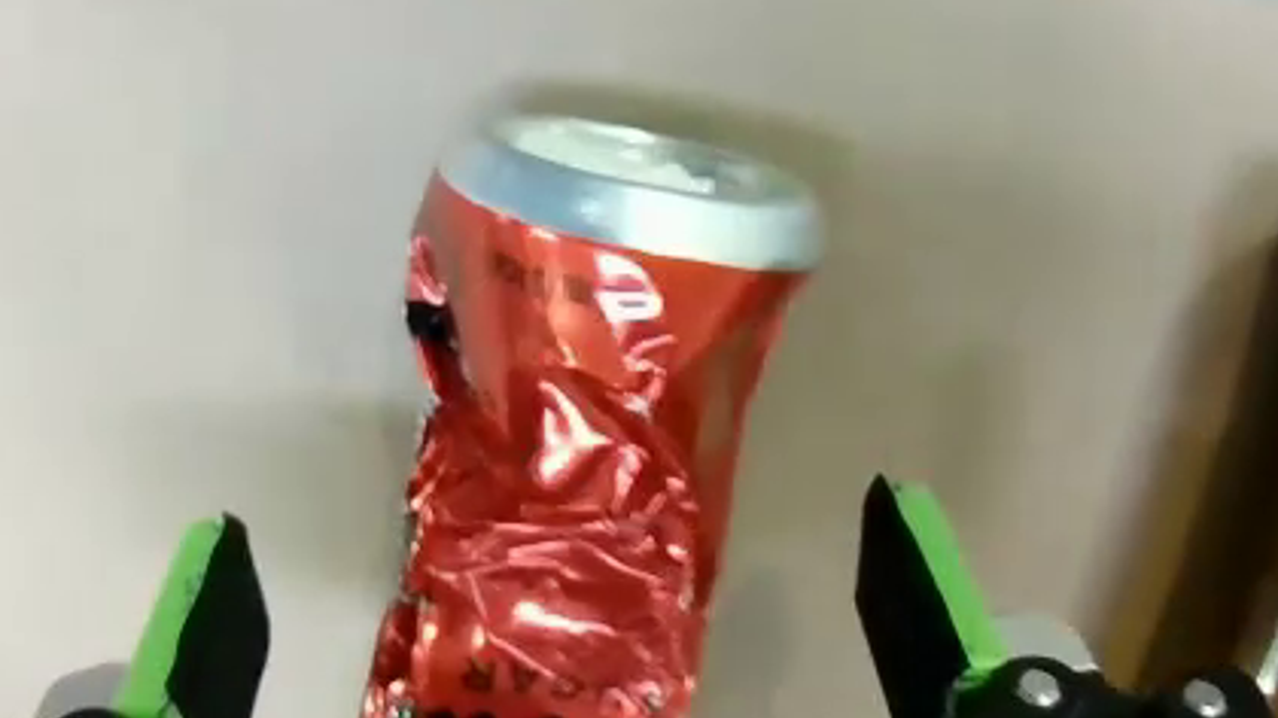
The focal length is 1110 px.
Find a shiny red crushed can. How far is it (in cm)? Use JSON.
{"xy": [604, 278], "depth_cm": 11.9}
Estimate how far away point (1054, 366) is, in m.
0.17
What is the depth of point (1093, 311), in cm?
16.4
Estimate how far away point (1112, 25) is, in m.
0.15
